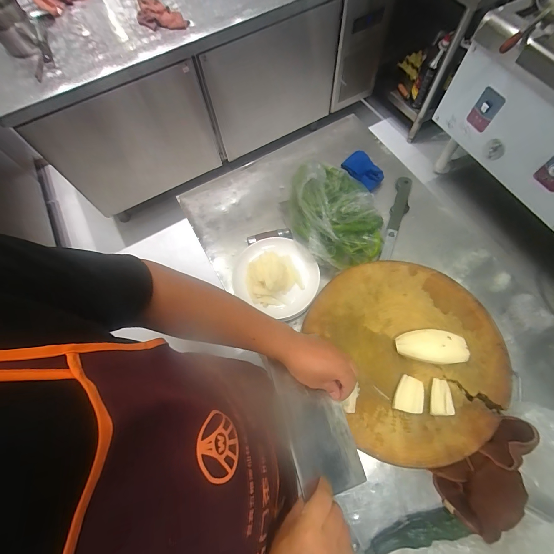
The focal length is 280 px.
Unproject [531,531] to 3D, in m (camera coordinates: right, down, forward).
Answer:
(0.379, 0.380, 0.425)

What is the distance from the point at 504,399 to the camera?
48.6cm

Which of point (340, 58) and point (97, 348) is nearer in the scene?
point (97, 348)

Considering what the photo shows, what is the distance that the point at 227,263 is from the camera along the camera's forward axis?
2.326 feet

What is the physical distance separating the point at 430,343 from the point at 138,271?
0.475 meters

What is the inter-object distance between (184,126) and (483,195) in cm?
169.4

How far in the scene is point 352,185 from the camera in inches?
27.69

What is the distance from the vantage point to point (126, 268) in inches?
13.39

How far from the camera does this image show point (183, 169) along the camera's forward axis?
1610 millimetres

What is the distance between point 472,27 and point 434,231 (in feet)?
4.028

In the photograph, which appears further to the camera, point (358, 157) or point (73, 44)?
point (73, 44)

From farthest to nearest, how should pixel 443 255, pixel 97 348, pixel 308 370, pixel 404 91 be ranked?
pixel 404 91
pixel 443 255
pixel 308 370
pixel 97 348

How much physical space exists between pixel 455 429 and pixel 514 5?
1520mm

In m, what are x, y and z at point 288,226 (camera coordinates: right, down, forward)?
(0.028, -0.127, 0.722)

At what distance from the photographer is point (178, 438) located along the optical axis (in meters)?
0.266

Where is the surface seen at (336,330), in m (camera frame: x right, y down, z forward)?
(0.113, 0.103, 0.547)

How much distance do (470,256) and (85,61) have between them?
157.9 cm

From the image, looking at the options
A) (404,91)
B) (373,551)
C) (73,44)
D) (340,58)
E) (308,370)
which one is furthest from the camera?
(404,91)

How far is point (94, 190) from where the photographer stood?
61.01 inches

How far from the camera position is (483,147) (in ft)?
4.082

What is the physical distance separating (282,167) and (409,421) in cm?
69.1

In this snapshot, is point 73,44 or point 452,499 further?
point 73,44

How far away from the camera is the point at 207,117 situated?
144.5cm
